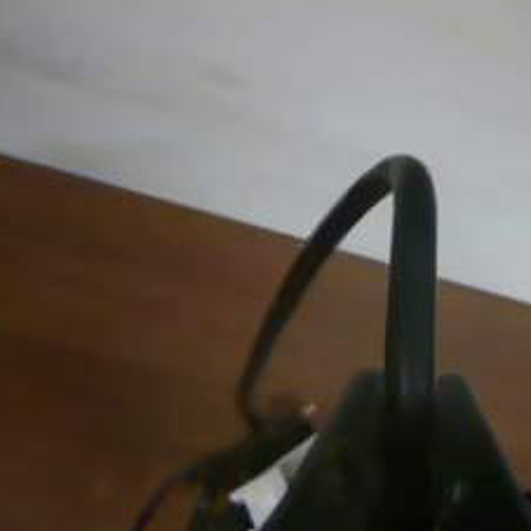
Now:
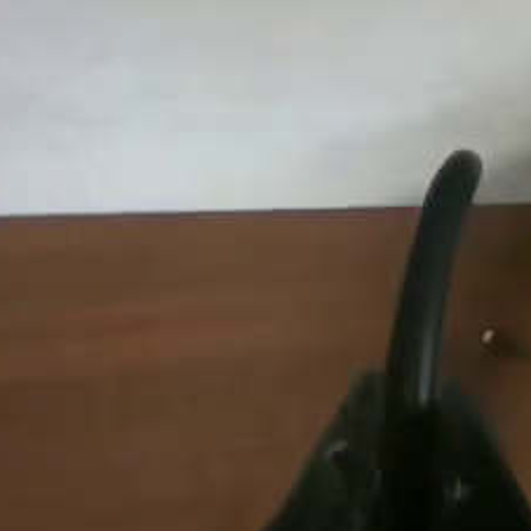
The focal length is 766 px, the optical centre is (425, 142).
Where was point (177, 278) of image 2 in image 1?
[503, 362]
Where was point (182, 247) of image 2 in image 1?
[511, 334]
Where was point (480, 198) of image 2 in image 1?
out of view
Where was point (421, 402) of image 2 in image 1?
on the gripper
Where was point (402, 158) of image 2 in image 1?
out of view
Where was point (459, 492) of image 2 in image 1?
on the gripper
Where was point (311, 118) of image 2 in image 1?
out of view
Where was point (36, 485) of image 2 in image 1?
hidden
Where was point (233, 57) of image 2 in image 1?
out of view
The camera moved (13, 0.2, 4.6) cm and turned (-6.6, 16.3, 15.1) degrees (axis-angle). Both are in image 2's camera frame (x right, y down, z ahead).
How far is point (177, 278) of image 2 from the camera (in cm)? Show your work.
Same point in image 1: (503, 362)
Lens distortion: small
With the camera's turn undone = (503, 362) rotated by (6.6, -16.3, -15.1) degrees = (329, 271)
Parallax in x = 329 - 177 = 152 px
Pixels from centre = 329 - 425 = -96 px
Depth = (focal length * move right - pixels from centre * move ahead) / parallax = (766 * 13 - (-96) * 4.6) / 152 = (9958 - (-441.6)) / 152 = 10399.6 / 152 = 68.4 cm
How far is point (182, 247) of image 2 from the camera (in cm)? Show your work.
Same point in image 1: (511, 334)
Lens distortion: small
With the camera's turn undone = (511, 334) rotated by (6.6, -16.3, -15.1) degrees = (329, 243)
Parallax in x = 329 - 182 = 147 px
Pixels from centre = 329 - 425 = -96 px
Depth = (focal length * move right - pixels from centre * move ahead) / parallax = (766 * 13 - (-96) * 4.6) / 147 = (9958 - (-441.6)) / 147 = 10399.6 / 147 = 70.7 cm
